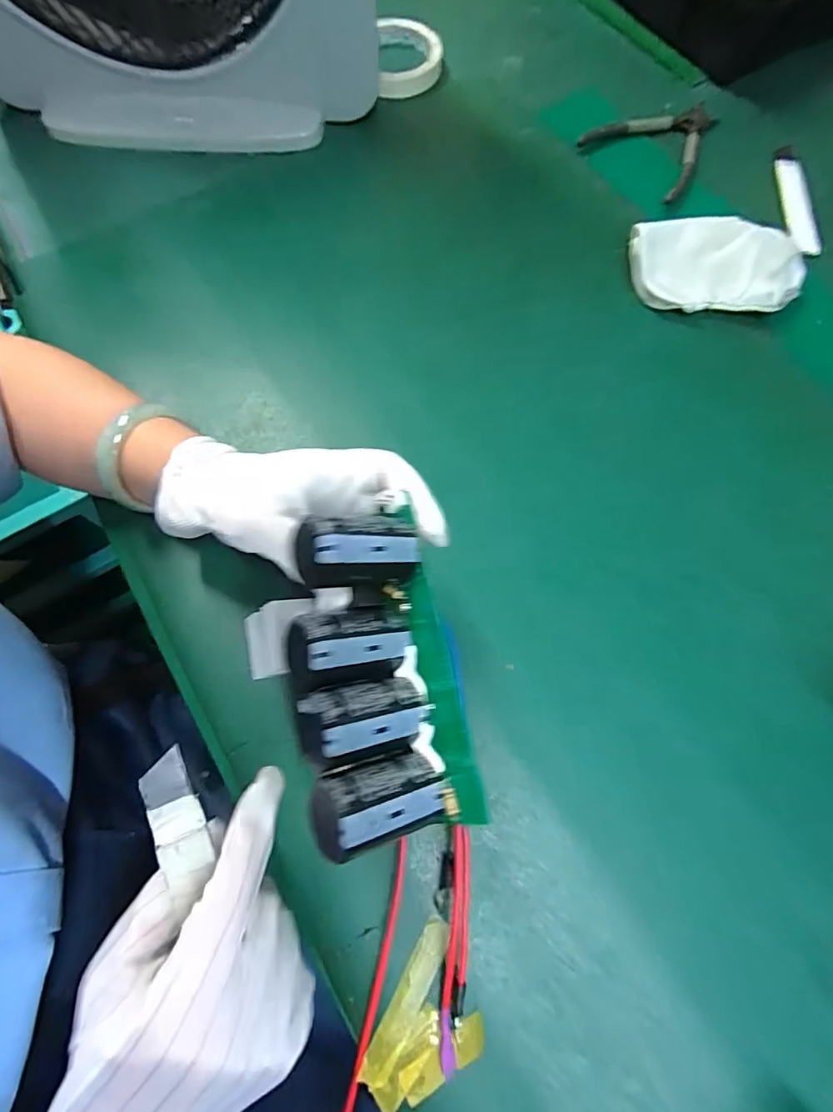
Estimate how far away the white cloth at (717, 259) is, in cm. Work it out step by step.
Edge pixels: (629, 264), (806, 264)
Physical size across the view: about 14.6 cm
Size in pixels = 806 - 629 = 177 px
Focal length: about 500 px
Distance from the camera = focal length * physical size / size in pixels = 500 * 14.6 / 177 = 41.2 cm
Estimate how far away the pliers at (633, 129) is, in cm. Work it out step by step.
Edge pixels: (585, 132), (685, 194)
Physical size across the view: about 11.1 cm
Size in pixels = sqrt((685 - 585)^2 + (194 - 132)^2) = 118 px
Distance from the camera = focal length * physical size / size in pixels = 500 * 11.1 / 118 = 47.0 cm
